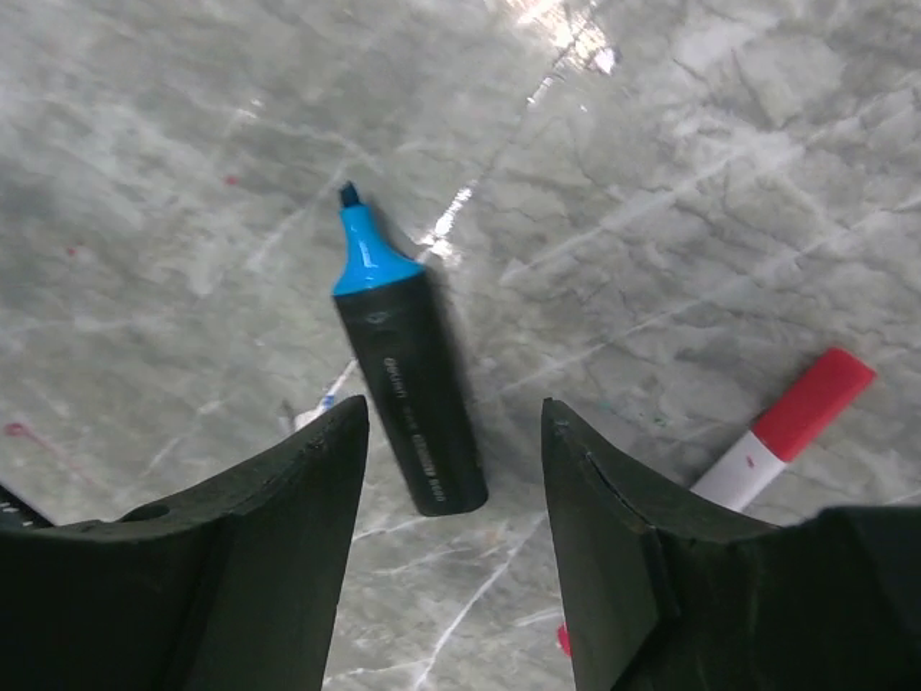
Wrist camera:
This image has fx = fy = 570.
In the left-right direction, the blue cap is displaced from the claw by 0.8 inches to the left.
The blue cap lies ahead of the gripper tips, along the gripper axis, by 1.1 inches.
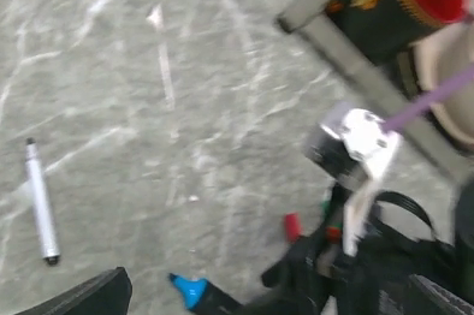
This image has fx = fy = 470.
In the left-right direction, the thick blue-tipped marker located at x=205, y=299 is displaced from the claw by 2.2 inches to the left.
The thick blue-tipped marker located at x=205, y=299 lies ahead of the gripper tips, along the gripper axis, by 4.0 inches.
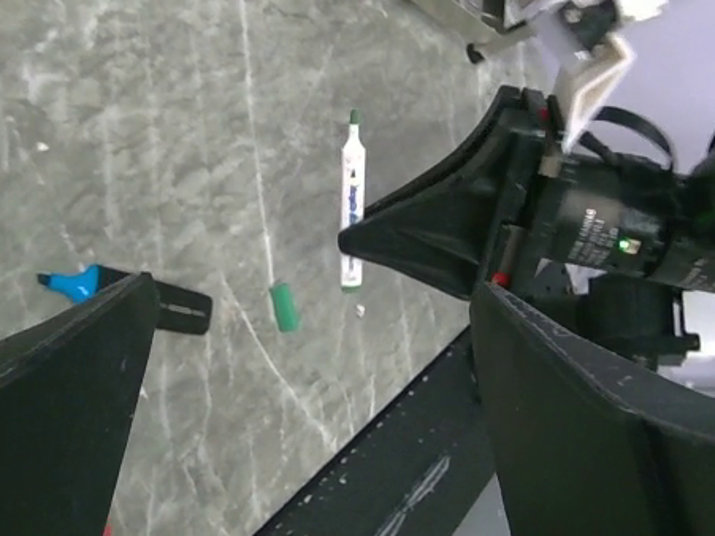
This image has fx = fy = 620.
In the left-right direction, the green cap located at x=287, y=319 is displaced from the claw by 1.1 inches to the left.
The green cap located at x=287, y=319 lies ahead of the gripper tips, along the gripper axis, by 5.1 inches.
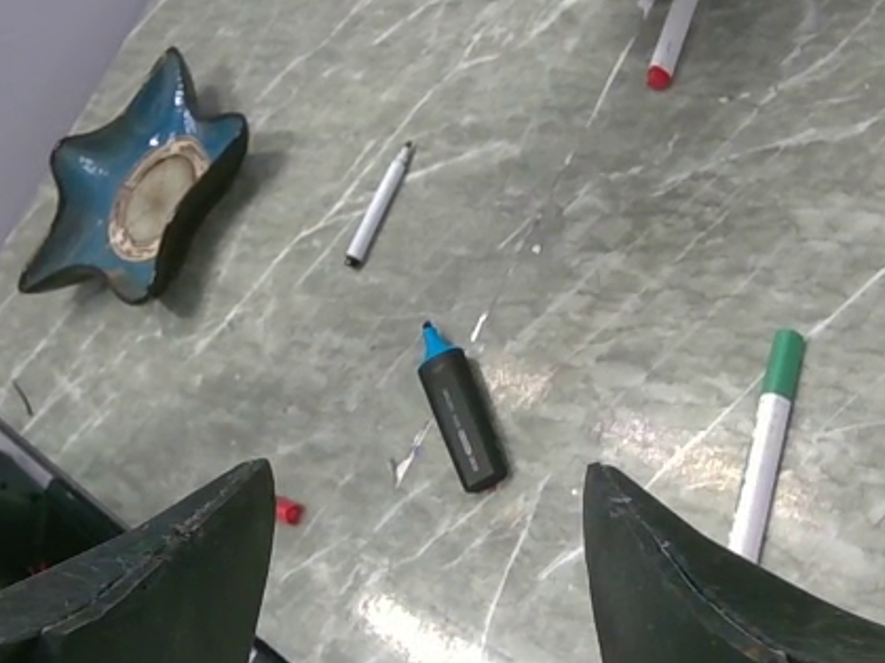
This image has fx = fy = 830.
In the left-right direction, the thick blue-tipped marker located at x=459, y=402 is displaced from the claw by 0.3 inches to the right.
The thick blue-tipped marker located at x=459, y=402 lies ahead of the gripper tips, along the gripper axis, by 7.1 inches.
